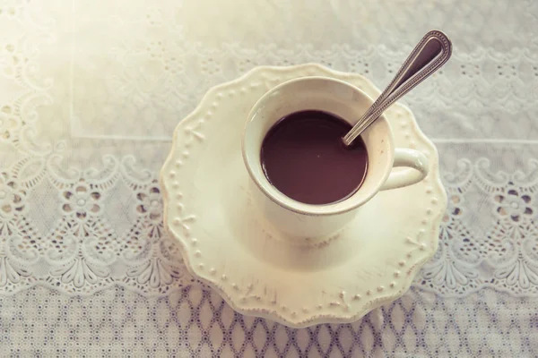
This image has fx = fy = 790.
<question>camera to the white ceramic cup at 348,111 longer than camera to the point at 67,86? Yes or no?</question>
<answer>No</answer>
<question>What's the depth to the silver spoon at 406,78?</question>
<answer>I'd estimate 38.7 centimeters.</answer>
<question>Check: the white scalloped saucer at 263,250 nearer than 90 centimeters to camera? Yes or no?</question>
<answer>Yes</answer>
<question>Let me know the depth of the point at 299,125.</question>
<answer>The camera is 42.7 centimeters from the point at 299,125.</answer>
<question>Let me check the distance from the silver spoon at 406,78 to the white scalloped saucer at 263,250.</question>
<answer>Close to 12.2 centimeters.</answer>
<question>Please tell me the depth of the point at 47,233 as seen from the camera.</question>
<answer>46.4 centimeters or so.</answer>
